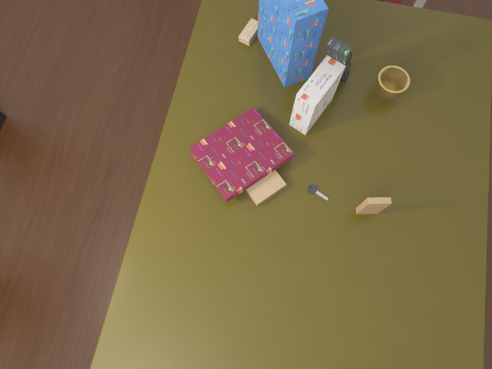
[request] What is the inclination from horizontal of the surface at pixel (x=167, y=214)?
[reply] 0 degrees
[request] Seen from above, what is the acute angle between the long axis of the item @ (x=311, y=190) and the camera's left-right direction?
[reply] 37 degrees
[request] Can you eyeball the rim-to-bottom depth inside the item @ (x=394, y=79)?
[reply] 1.7 inches
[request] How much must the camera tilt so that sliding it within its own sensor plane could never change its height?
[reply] 17 degrees
